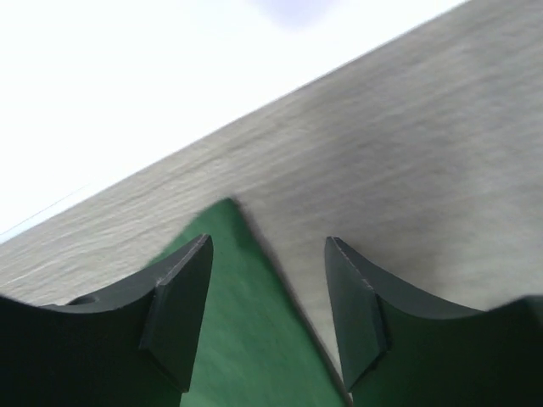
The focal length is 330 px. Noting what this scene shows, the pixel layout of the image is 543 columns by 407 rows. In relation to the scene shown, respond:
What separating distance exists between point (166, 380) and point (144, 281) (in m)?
0.027

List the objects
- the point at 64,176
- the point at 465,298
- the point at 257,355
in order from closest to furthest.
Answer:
the point at 465,298
the point at 257,355
the point at 64,176

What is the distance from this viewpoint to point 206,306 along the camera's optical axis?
0.621ft

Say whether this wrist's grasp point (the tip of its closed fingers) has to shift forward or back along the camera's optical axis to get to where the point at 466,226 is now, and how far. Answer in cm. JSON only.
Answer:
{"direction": "back", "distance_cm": 2.5}

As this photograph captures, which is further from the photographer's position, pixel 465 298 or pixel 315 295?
pixel 315 295

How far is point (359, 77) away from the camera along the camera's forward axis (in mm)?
145

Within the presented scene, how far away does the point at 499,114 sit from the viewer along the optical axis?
119 mm

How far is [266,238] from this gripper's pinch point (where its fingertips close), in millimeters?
21

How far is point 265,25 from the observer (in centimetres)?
15.9

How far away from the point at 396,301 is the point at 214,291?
0.130m

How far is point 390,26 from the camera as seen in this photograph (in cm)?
13.9

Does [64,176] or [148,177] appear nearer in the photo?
[148,177]

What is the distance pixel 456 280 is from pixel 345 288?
0.169 ft

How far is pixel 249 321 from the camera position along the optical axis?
0.175 m

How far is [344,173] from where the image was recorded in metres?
0.149

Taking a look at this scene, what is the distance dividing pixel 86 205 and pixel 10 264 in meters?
0.146

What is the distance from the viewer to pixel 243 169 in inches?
6.99

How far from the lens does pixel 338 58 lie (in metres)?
0.151

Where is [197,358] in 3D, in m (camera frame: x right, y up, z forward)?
(-0.044, -0.091, 0.194)

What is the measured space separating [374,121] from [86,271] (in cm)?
23.8

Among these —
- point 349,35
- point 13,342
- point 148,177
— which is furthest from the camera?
point 148,177

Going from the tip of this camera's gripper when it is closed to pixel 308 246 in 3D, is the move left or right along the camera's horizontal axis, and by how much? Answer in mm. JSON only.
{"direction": "right", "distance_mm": 20}

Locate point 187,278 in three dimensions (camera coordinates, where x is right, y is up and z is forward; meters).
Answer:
(-0.027, -0.024, 0.107)

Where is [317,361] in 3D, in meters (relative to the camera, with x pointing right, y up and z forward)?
(0.021, -0.075, 0.155)

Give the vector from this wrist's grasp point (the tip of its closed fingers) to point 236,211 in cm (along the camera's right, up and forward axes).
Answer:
(-1.7, 1.3, 2.9)

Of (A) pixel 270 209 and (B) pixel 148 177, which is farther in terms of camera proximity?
(B) pixel 148 177

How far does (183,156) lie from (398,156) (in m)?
0.123
